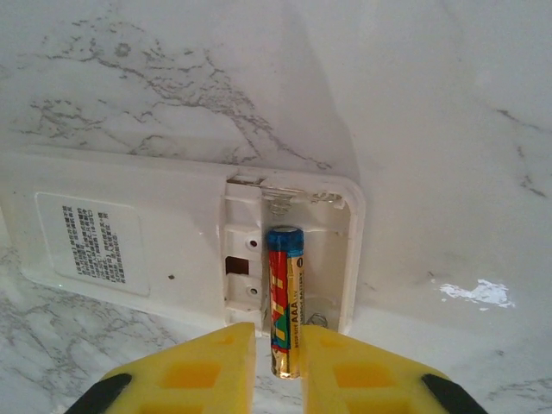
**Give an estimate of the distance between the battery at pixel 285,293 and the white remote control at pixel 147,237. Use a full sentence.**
The distance of the battery at pixel 285,293 from the white remote control at pixel 147,237 is about 44 millimeters.

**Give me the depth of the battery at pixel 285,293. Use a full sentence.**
The camera sees the battery at pixel 285,293 at a depth of 94 millimeters.

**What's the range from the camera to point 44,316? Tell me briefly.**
Point 44,316 lies at roughly 163 millimeters from the camera.

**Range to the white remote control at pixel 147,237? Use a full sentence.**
The camera depth at the white remote control at pixel 147,237 is 101 millimeters.

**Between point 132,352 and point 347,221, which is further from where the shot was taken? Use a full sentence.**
Seen from the camera, of point 347,221 and point 132,352 the further one is point 132,352.

